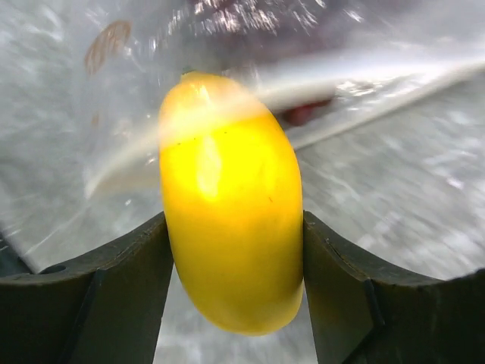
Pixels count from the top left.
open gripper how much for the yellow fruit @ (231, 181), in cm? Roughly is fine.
6cm
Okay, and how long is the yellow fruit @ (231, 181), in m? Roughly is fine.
0.11m
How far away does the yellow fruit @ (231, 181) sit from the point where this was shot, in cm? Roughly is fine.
11cm
